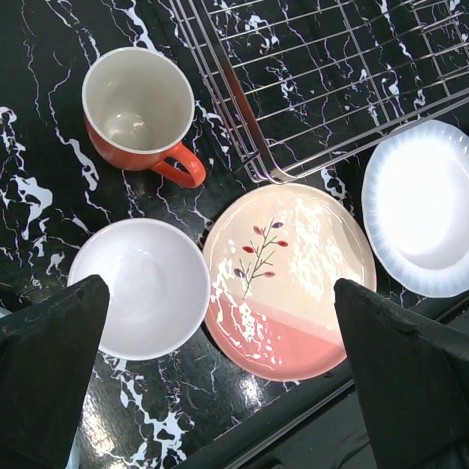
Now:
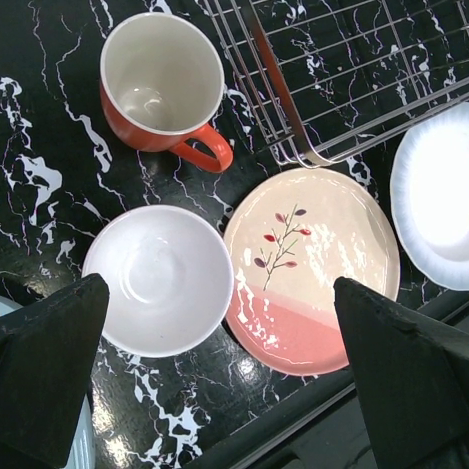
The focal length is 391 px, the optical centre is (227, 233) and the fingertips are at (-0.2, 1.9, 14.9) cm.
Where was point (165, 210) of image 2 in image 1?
[146, 223]
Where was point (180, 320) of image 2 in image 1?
[162, 327]
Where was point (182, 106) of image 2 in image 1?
[160, 129]
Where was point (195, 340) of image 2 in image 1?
[176, 344]
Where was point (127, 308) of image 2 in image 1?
[112, 316]
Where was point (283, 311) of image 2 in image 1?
[263, 319]
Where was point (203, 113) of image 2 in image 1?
[176, 135]
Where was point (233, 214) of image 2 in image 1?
[212, 227]
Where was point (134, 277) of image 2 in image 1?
[118, 287]
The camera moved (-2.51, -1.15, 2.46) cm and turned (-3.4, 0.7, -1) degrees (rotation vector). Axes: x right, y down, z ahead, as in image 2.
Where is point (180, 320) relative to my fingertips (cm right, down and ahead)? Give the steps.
Match in image 1: (162, 327)
Lens distortion: small
With the camera's turn undone = (162, 327) rotated by (3.4, -0.7, 1) degrees = (156, 302)
Shift in x = 156 - 180 = -24 px
Pixels from centre = 156 - 227 = -71 px
Depth = (focal length * move right - pixels from centre * move ahead) / shift = (391 * (-2.51) - (-71) * 2.46) / (-24) = (-981.41 - (-174.66)) / (-24) = -806.75 / (-24) = 33.6 cm
Right of the camera = (x - centre x) * depth / focal length = (180 - 227) * 33.6 / 391 = -4.0 cm
Down from the camera = (y - centre y) * depth / focal length = (320 - 233) * 33.6 / 391 = 7.5 cm
From the fingertips = (right, down, depth) - fingertips = (-4.0, 7.5, 33.6) - (-0.2, 1.9, 14.9) = (-3.8, 5.6, 18.7) cm
Would closing now pinch that exact spot? no
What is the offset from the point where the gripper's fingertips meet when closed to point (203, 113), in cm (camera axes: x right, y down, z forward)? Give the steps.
Match in image 1: (176, 135)
Lens distortion: small
With the camera's turn undone = (176, 135) rotated by (3.4, -0.7, 1) degrees = (172, 109)
Shift in x = 172 - 203 = -31 px
Pixels from centre = 172 - 227 = -55 px
Depth = (focal length * move right - pixels from centre * move ahead) / shift = (391 * (-2.51) - (-55) * 2.46) / (-31) = (-981.41 - (-135.3)) / (-31) = -846.11 / (-31) = 27.3 cm
Right of the camera = (x - centre x) * depth / focal length = (203 - 227) * 27.3 / 391 = -1.7 cm
Down from the camera = (y - centre y) * depth / focal length = (113 - 233) * 27.3 / 391 = -8.4 cm
From the fingertips = (right, down, depth) - fingertips = (-1.7, -8.4, 27.3) - (-0.2, 1.9, 14.9) = (-1.5, -10.3, 12.4) cm
Would closing now pinch that exact spot? no
